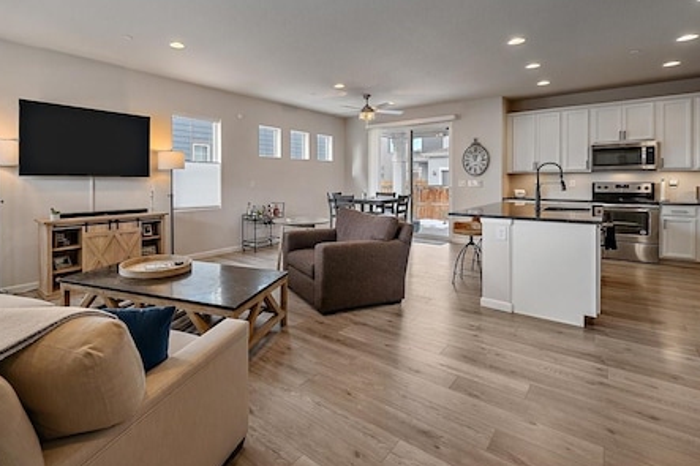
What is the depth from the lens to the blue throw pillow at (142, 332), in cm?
129.0
